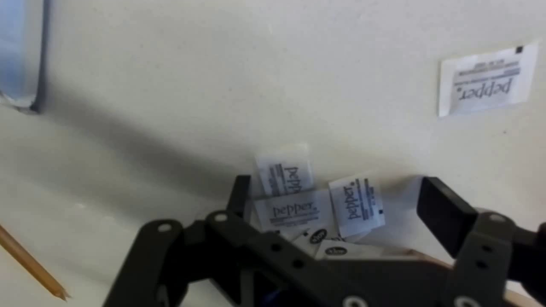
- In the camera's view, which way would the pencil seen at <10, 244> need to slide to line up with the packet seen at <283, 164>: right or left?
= right
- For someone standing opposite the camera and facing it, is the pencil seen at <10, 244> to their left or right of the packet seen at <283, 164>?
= right
